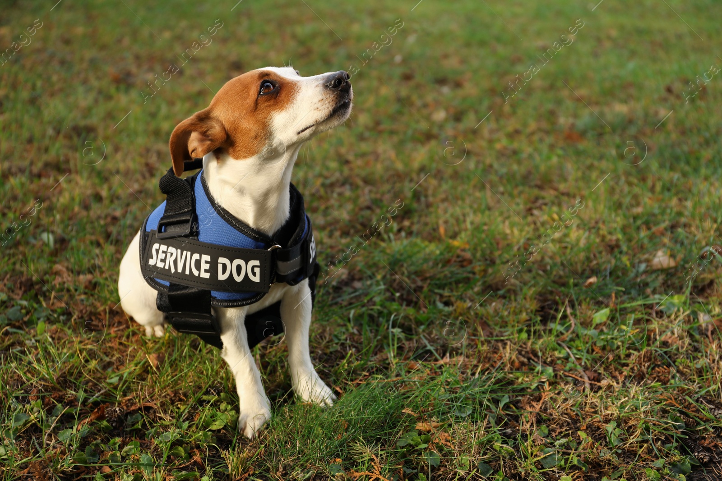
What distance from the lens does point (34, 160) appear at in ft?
14.6

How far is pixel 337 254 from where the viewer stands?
3.60m

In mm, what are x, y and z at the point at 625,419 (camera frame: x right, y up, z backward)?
(1175, -797, -2369)

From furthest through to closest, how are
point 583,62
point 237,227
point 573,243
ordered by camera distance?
point 583,62 → point 573,243 → point 237,227

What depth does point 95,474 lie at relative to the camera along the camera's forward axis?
218cm

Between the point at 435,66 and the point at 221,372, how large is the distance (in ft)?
17.9

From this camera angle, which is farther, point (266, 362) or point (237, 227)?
point (266, 362)

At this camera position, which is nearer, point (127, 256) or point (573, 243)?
point (127, 256)

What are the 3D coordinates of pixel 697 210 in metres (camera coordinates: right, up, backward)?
(2.26, 0.20, -3.57)

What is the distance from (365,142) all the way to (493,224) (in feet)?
6.28

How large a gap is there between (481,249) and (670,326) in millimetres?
1145

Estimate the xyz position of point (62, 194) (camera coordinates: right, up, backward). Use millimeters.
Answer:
(-2239, 348, -3988)

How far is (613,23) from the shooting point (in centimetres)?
827

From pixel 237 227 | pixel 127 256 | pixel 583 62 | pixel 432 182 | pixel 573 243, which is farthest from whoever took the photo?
pixel 583 62

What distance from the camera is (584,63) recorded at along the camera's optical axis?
21.9 ft

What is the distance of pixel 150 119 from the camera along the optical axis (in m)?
5.36

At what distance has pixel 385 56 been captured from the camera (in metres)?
7.30

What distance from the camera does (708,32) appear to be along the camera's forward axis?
7457 mm

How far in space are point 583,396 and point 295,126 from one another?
5.94ft

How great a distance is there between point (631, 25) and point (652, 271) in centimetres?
647

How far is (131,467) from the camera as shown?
7.20 ft

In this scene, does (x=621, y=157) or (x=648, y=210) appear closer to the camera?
(x=648, y=210)

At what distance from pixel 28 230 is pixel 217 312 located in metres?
2.13
